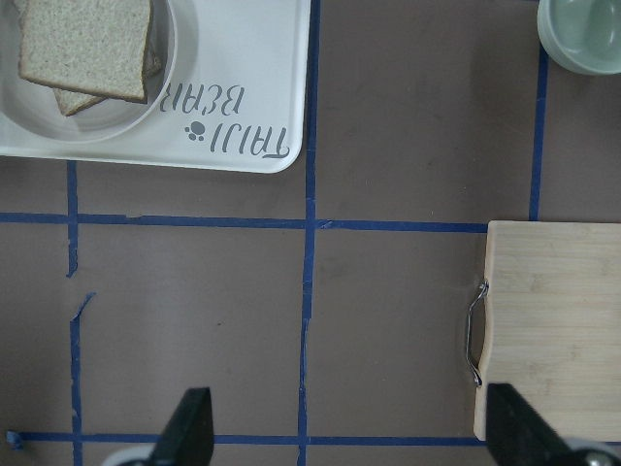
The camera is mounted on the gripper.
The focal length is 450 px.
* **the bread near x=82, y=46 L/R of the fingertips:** left
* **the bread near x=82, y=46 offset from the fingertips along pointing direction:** 0.259 metres
